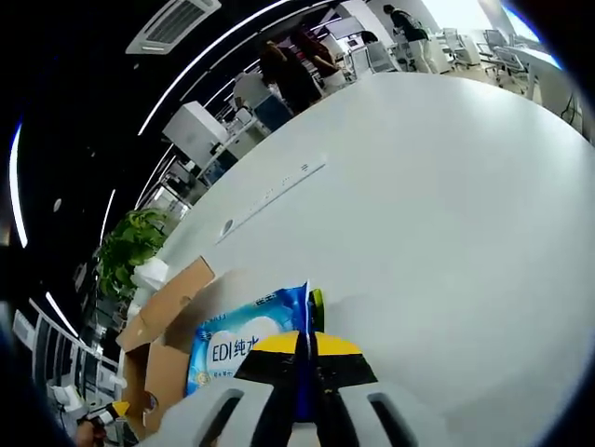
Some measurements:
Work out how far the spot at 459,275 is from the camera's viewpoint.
Depth: 10.4 centimeters.
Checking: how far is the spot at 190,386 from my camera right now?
Around 12.8 centimeters.
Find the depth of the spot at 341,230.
20.8 centimeters.
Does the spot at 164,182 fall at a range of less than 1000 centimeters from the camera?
yes
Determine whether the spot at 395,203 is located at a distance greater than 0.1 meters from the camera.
yes
